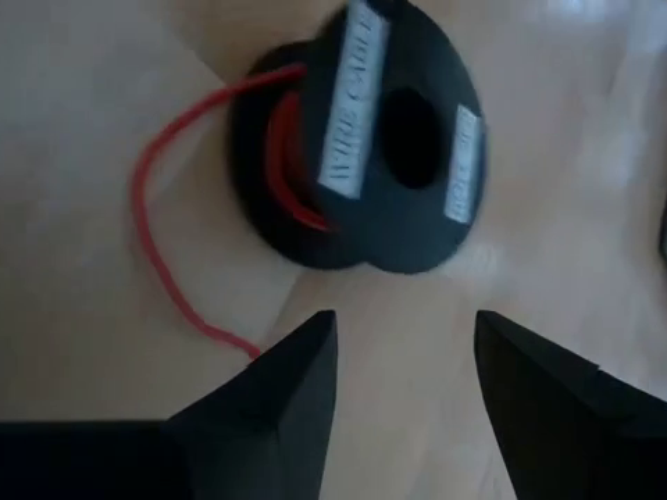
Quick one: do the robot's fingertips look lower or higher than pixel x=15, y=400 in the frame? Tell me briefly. The robot's fingertips are higher in the frame.
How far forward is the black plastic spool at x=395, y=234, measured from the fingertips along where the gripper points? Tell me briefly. 0.4 inches ahead.
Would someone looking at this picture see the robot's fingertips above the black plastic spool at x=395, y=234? No.
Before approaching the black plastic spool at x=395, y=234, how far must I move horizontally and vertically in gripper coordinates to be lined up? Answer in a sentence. The gripper should go 0.1 inches to the left and 0.8 inches up.
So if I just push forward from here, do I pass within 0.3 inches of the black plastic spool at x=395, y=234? No
